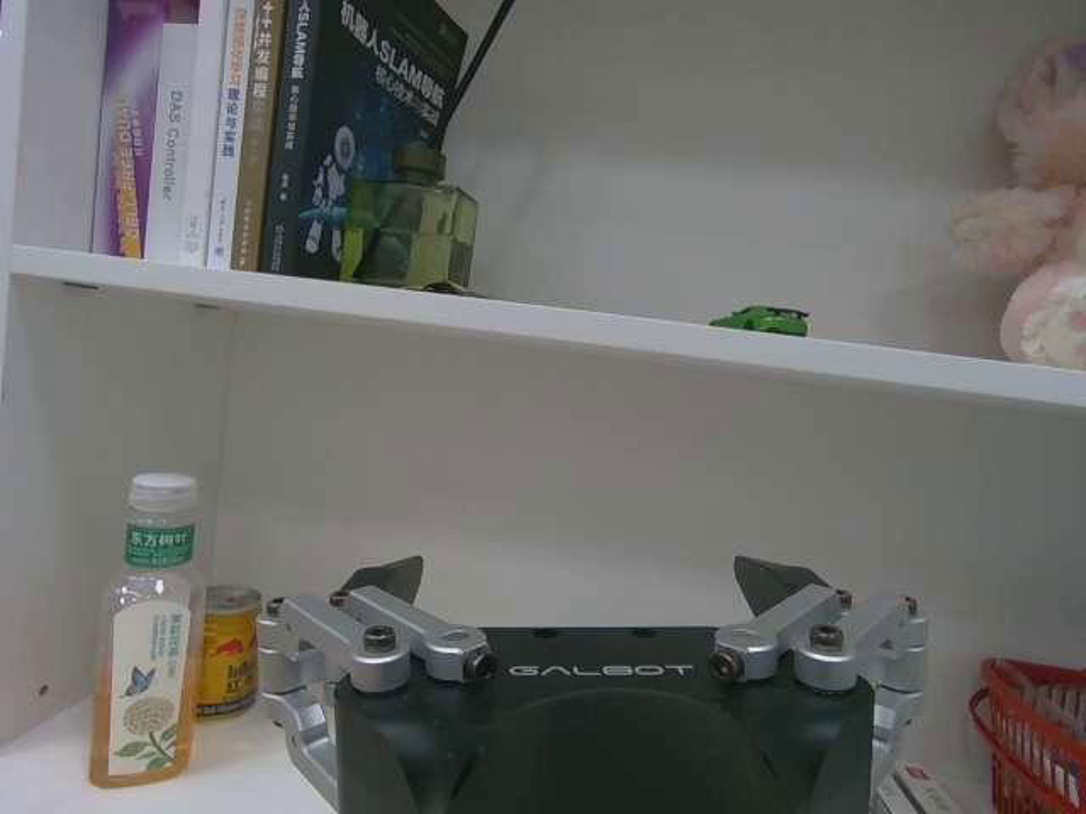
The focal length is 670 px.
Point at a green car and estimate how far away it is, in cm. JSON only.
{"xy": [761, 317], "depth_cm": 42.1}
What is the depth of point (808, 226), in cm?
57.5
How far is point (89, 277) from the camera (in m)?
0.42
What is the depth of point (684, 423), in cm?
59.9
